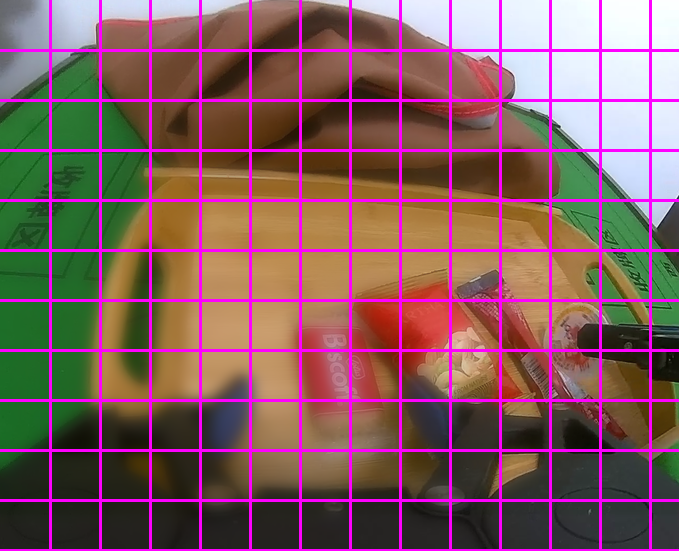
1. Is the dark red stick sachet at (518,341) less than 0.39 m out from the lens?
yep
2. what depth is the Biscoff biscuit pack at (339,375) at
Approximately 0.178 m.
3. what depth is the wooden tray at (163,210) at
The depth is 0.215 m.
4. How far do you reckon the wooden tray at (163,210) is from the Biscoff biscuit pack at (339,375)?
roughly 0.141 m
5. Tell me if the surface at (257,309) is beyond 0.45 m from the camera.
nope
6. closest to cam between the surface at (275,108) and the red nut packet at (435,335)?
The red nut packet at (435,335), by the look of it.
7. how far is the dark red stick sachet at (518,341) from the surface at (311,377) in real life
That's roughly 0.127 m.
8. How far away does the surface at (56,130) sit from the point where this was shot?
Around 0.316 m.
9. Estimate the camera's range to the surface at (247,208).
The camera is 0.262 m from the surface at (247,208).
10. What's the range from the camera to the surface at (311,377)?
The camera is 0.174 m from the surface at (311,377).
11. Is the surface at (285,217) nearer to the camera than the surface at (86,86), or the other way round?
The surface at (285,217) is nearer the lens.
